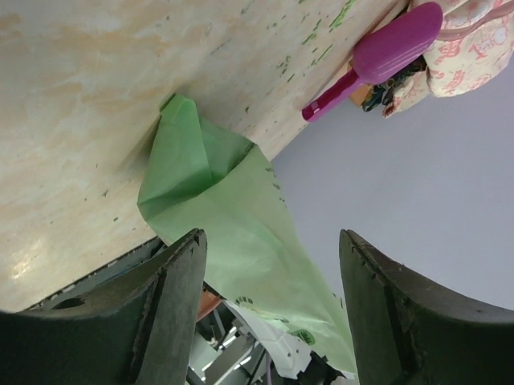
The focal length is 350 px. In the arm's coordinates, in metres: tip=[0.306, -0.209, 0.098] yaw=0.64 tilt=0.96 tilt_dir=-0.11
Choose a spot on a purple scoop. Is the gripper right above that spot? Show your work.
Purple scoop: pixel (388, 48)
Spot straight below the gripper: (128, 96)
Error right in the image ≈ 0.258 m
Error up in the image ≈ -0.247 m (measured in the arm's xy plane; from this camera angle, the point appears above the landing spot)
Image right, in the arm's axes = (cos(yaw), sin(yaw)) = (cos(0.64), sin(0.64)) = (0.802, 0.597)
Image up, in the arm's axes = (-sin(yaw), cos(yaw)) = (-0.597, 0.802)
Move = error right * image right + error up * image up = 0.258 * (0.802, 0.597) + (-0.247) * (-0.597, 0.802) = (0.354, -0.044) m
Target = tip + move = (0.306, -0.209) + (0.354, -0.044) = (0.660, -0.253) m
Length of the move = sqrt(0.354^2 + (-0.044)^2) = 0.357 m
Lined up (within 0.02 m)? 0.357 >= 0.02, so no
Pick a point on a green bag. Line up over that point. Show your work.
Green bag: pixel (210, 188)
Spot straight below the gripper: (128, 96)
Error right in the image ≈ -0.005 m (measured in the arm's xy plane; from this camera angle, the point appears right of the landing spot)
Error up in the image ≈ -0.060 m
Image right, in the arm's axes = (cos(yaw), sin(yaw)) = (cos(0.64), sin(0.64)) = (0.802, 0.597)
Image up, in the arm's axes = (-sin(yaw), cos(yaw)) = (-0.597, 0.802)
Move = error right * image right + error up * image up = -0.005 * (0.802, 0.597) + (-0.060) * (-0.597, 0.802) = (0.032, -0.051) m
Target = tip + move = (0.306, -0.209) + (0.032, -0.051) = (0.338, -0.260) m
Length of the move = sqrt(0.032^2 + (-0.051)^2) = 0.060 m
Lined up already (within 0.02 m)? 0.060 >= 0.02, so no
